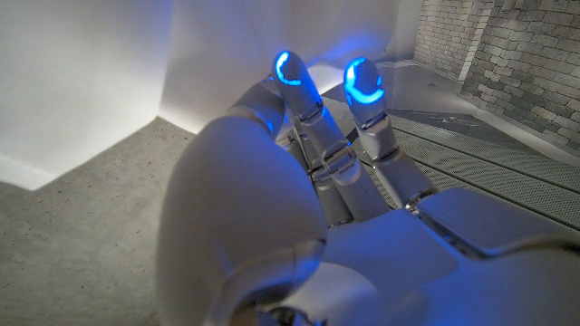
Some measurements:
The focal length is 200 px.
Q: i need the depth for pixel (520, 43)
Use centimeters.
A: ~39.9 centimeters
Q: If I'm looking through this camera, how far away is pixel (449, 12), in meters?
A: ~0.445 meters
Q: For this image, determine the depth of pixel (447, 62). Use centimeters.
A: ~50.6 centimeters
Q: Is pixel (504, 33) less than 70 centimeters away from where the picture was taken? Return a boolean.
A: True
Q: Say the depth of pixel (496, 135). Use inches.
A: ~21.1 inches
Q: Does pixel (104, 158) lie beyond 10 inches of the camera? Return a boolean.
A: True
